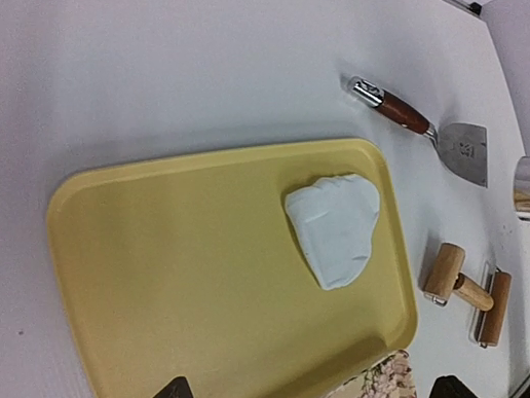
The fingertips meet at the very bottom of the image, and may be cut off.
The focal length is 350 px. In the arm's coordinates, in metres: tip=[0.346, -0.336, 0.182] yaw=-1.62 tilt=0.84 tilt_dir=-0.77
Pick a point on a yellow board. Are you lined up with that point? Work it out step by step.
Yellow board: at (186, 279)
Spot straight below the gripper: (176, 320)
Offset right in the image: about 0.008 m
Offset up in the image: about 0.031 m
Image right, in the arm's axes = (cos(yaw), sin(yaw)) = (cos(-1.62), sin(-1.62)) = (-0.049, -0.999)
Image up, in the arm's axes = (-sin(yaw), cos(yaw)) = (0.999, -0.049)
Move = offset right * image right + offset up * image up = 0.008 * (-0.049, -0.999) + 0.031 * (0.999, -0.049) = (0.031, -0.010) m
Target = tip + move = (0.346, -0.336) + (0.031, -0.010) = (0.377, -0.346) m
Distance to move = sqrt(0.031^2 + (-0.010)^2) = 0.033 m
Lined up (within 0.02 m)? 0.033 >= 0.02, so no
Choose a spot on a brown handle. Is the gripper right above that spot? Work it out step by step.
Brown handle: at (393, 107)
Spot straight below the gripper: (176, 320)
Offset right in the image: about 0.206 m
Offset up in the image: about 0.210 m
Image right, in the arm's axes = (cos(yaw), sin(yaw)) = (cos(-1.62), sin(-1.62)) = (-0.049, -0.999)
Image up, in the arm's axes = (-sin(yaw), cos(yaw)) = (0.999, -0.049)
Move = offset right * image right + offset up * image up = 0.206 * (-0.049, -0.999) + 0.210 * (0.999, -0.049) = (0.200, -0.216) m
Target = tip + move = (0.346, -0.336) + (0.200, -0.216) = (0.546, -0.552) m
Distance to move = sqrt(0.200^2 + (-0.216)^2) = 0.294 m
Lined up (within 0.02 m)? 0.294 >= 0.02, so no
